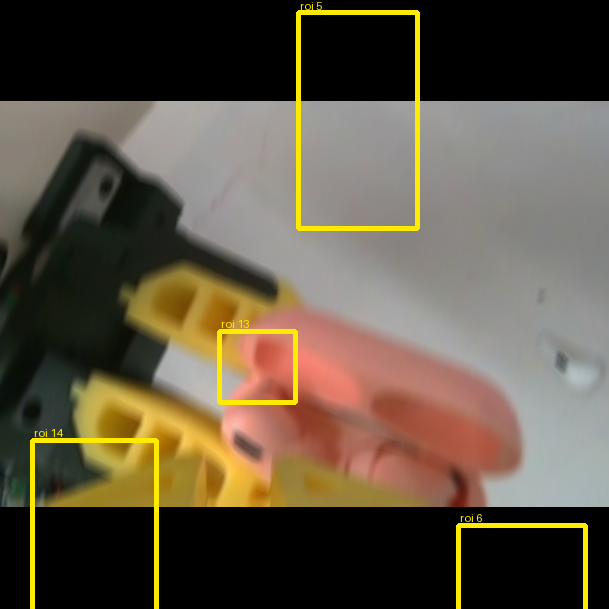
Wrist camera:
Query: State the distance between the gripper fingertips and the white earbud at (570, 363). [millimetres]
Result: about 238 mm
